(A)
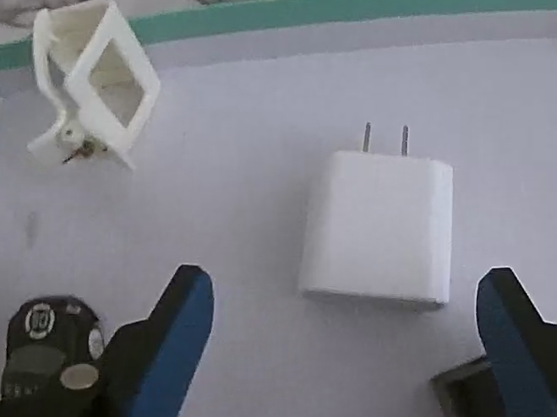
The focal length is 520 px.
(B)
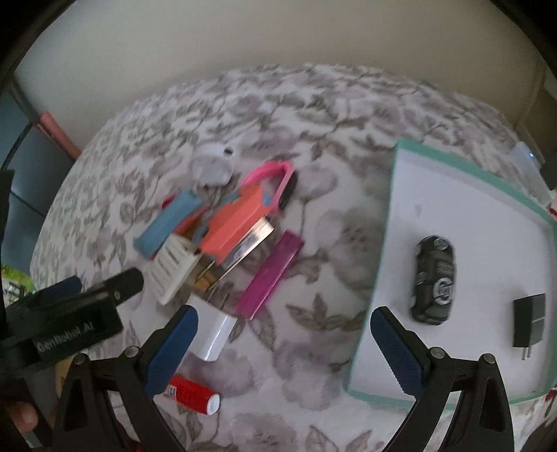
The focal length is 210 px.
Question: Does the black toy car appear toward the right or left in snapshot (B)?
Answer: right

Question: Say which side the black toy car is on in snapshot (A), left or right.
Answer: left

